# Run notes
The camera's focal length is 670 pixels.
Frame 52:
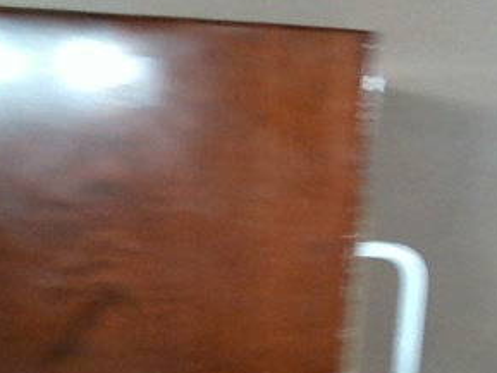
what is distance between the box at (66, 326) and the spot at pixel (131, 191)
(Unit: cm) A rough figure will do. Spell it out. six centimetres
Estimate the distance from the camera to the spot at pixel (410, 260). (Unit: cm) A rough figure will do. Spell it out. forty-seven centimetres
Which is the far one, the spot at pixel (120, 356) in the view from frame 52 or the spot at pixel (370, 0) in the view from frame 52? the spot at pixel (370, 0) in the view from frame 52
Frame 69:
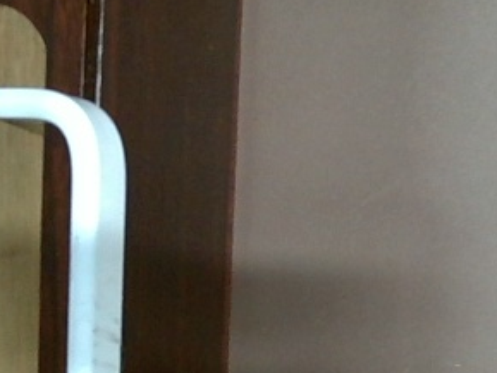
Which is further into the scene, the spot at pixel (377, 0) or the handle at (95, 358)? the spot at pixel (377, 0)
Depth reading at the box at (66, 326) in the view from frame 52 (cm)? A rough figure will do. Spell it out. twenty-nine centimetres
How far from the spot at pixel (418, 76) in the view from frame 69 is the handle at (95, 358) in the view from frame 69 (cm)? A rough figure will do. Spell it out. nineteen centimetres
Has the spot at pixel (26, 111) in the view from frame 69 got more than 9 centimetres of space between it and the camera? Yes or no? yes
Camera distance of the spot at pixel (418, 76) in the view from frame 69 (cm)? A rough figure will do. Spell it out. twenty-eight centimetres
